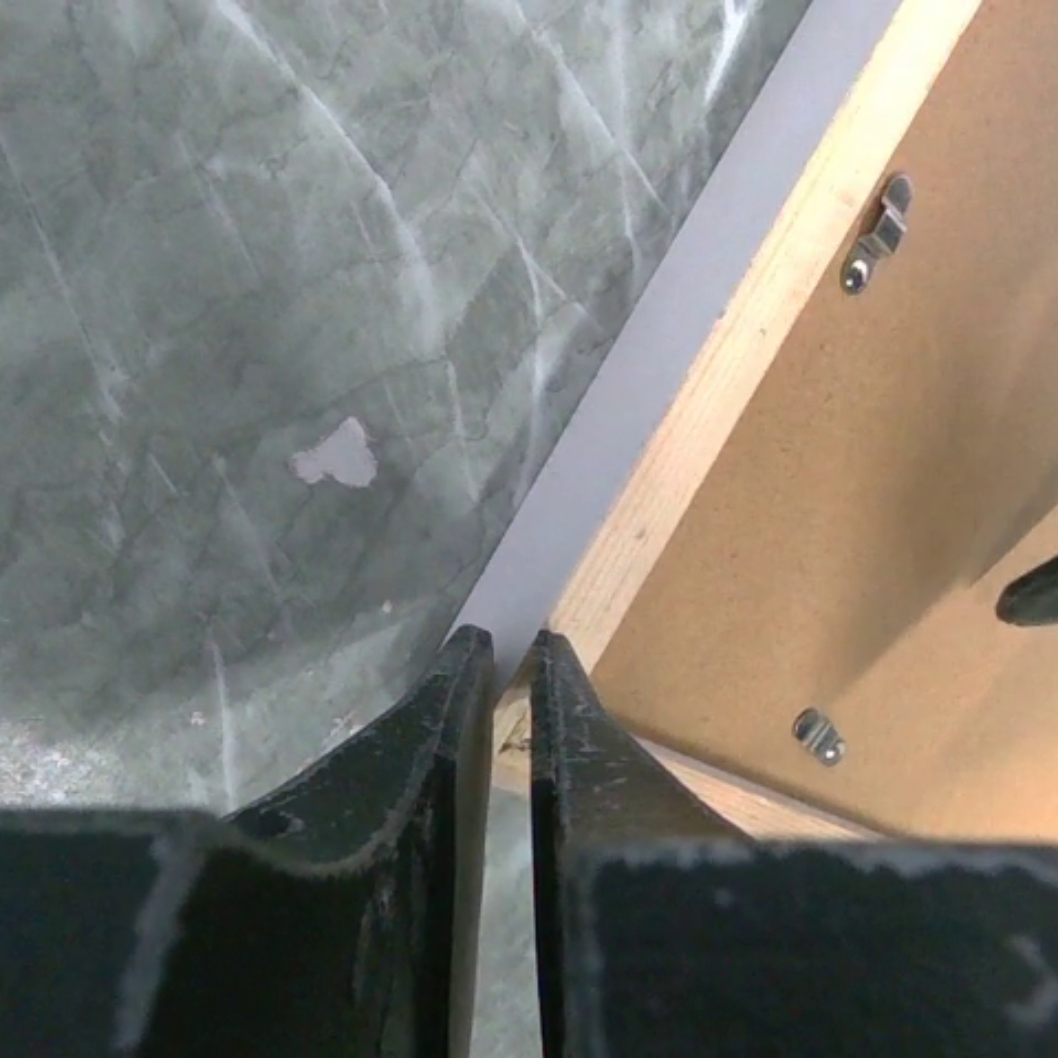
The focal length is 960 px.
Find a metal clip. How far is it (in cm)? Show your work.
Position in the image: (882, 232)
Endpoints: (849, 295), (912, 178)
Size in pixels = sqrt((912 - 849)^2 + (295 - 178)^2) = 133 px
Physical size: about 2.4 cm
Distance from the camera = focal length * physical size / size in pixels = 960 * 2.4 / 133 = 17.3 cm
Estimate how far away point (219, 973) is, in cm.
3.7
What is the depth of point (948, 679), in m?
0.240
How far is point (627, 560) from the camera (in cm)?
15.2
